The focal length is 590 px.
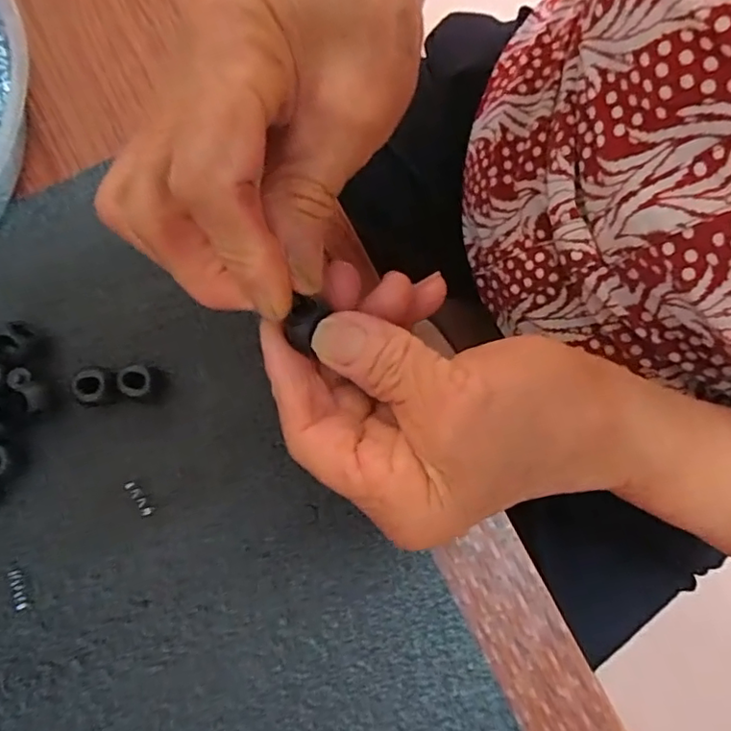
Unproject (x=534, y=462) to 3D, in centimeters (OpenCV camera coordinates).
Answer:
(4.9, 2.8, 17.2)

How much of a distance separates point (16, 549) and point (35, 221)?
0.475 ft

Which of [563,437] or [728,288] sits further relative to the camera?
[728,288]

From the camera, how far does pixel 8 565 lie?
9.43 inches

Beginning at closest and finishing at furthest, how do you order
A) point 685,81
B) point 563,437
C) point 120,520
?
point 563,437 < point 685,81 < point 120,520

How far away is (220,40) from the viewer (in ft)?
0.469

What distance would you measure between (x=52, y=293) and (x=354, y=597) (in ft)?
0.613

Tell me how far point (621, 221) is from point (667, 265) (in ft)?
0.094

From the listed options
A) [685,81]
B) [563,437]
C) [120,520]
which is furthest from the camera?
[120,520]

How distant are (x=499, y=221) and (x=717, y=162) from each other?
4.70 inches

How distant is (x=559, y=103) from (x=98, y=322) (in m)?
0.250

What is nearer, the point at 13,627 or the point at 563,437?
the point at 563,437

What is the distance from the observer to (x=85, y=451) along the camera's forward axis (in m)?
0.245

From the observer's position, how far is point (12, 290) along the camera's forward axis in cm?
25.7

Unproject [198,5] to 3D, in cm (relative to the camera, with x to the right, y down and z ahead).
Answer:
(-4.1, -8.8, 14.3)

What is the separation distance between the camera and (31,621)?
9.33 inches

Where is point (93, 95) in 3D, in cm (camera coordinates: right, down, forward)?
(-13.3, -13.2, 28.4)

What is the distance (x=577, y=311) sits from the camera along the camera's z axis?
0.314 meters

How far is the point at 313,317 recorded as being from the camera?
18.8 cm

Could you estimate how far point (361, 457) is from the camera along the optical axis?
0.176 metres

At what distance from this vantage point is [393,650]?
239 millimetres

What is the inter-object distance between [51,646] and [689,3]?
34.2cm
